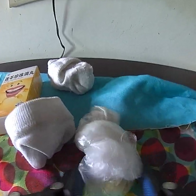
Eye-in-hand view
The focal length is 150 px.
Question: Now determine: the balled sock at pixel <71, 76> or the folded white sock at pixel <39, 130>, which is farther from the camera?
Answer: That's the balled sock.

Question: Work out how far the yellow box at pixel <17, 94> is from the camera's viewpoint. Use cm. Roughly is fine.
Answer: About 15 centimetres from the camera.

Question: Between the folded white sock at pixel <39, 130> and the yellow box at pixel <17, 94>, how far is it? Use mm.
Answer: Just about 75 millimetres.

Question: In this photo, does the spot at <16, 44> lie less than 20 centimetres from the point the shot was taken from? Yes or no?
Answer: No.

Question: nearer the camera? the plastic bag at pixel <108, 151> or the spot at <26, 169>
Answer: The plastic bag at pixel <108, 151>.

